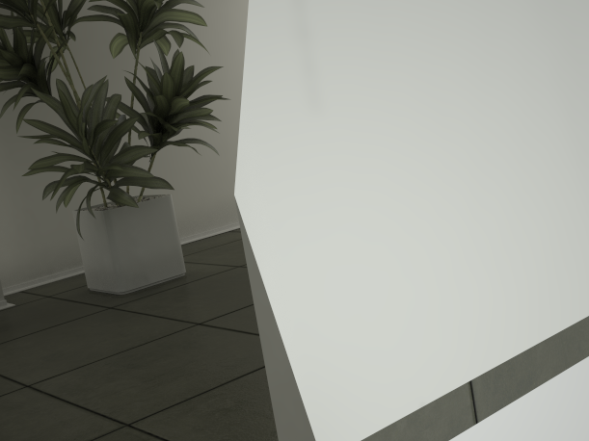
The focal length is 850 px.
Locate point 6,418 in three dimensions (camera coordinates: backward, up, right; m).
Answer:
(-2.19, -0.50, -0.73)

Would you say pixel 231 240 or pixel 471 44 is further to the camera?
pixel 231 240

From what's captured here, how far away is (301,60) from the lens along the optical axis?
1.58 meters

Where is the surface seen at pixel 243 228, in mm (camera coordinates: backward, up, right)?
(-1486, -14, -89)

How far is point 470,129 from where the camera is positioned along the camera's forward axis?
189 cm

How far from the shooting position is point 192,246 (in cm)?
444

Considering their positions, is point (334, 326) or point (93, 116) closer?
point (334, 326)

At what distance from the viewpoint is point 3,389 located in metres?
2.45

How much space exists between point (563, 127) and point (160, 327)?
4.78 feet

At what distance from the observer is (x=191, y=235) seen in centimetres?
460

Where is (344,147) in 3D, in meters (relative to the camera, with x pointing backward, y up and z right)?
(-1.65, 0.14, 0.10)

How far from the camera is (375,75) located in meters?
1.70

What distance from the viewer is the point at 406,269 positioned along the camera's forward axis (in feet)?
5.77

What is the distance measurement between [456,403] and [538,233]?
0.48 meters

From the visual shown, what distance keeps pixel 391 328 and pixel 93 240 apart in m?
2.10

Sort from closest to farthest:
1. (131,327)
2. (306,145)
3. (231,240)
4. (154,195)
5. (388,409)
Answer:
(306,145), (388,409), (131,327), (154,195), (231,240)

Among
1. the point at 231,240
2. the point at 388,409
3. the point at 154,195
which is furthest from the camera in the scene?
the point at 231,240

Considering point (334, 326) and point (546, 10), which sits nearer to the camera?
point (334, 326)

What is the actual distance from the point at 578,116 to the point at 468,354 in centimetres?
71

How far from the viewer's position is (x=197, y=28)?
4.61m

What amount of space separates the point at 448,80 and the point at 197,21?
80.7 inches

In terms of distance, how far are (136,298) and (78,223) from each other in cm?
38

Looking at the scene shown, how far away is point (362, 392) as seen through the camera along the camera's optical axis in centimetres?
168
